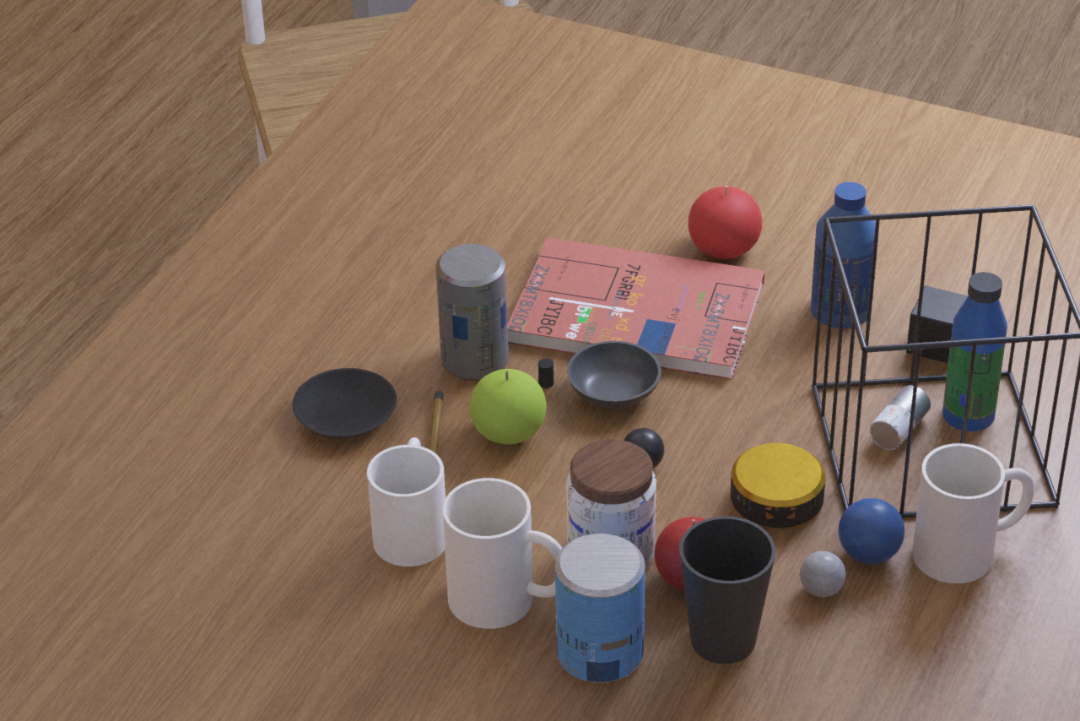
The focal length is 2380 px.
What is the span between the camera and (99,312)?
12.177ft

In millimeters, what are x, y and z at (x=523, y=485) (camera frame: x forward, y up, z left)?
(2191, -115, 15)

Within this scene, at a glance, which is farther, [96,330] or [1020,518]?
[96,330]

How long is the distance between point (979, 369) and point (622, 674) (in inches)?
18.24

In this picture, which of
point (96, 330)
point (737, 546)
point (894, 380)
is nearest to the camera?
point (737, 546)

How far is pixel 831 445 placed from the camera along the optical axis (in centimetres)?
221.0

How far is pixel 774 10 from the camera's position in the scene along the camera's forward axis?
171.79 inches

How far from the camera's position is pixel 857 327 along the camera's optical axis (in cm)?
203.8

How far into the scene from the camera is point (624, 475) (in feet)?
6.700

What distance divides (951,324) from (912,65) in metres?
2.008

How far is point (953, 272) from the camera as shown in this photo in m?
2.426

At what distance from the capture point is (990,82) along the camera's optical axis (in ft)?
13.675

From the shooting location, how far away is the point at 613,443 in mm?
2074

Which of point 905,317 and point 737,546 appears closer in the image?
point 737,546

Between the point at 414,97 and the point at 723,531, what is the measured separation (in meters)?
0.868

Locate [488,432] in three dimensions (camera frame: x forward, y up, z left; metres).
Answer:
(2.207, -0.067, 0.048)

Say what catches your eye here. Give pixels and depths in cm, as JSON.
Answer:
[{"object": "cap", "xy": [546, 373], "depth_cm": 228.5}, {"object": "ball", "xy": [822, 574], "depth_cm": 204.9}]

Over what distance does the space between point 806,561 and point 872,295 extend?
0.293 metres
